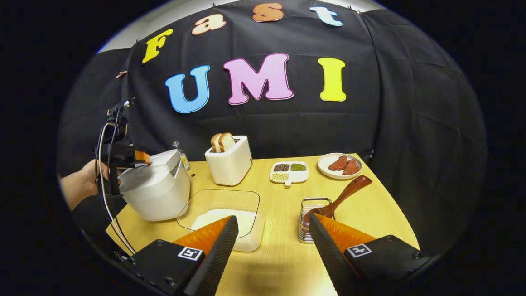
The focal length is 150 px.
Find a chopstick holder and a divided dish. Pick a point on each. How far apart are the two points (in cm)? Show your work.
Chopstick holder: pixel (305, 236), depth ≈ 29.0 cm
Divided dish: pixel (289, 172), depth ≈ 60.9 cm
Offset in the image plane ≈ 13.8 cm
Depth offset = 60.9 - 29.0 = 31.9 cm
Total distance = √(offset in the image plane² + depth offset²) = √(13.8² + 31.9²) = 34.8 cm
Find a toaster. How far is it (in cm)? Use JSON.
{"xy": [229, 161], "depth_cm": 53.8}
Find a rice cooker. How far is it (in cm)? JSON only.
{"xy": [155, 188], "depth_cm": 33.2}
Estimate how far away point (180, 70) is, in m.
0.62
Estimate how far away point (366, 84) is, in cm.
67.0
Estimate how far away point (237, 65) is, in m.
0.65
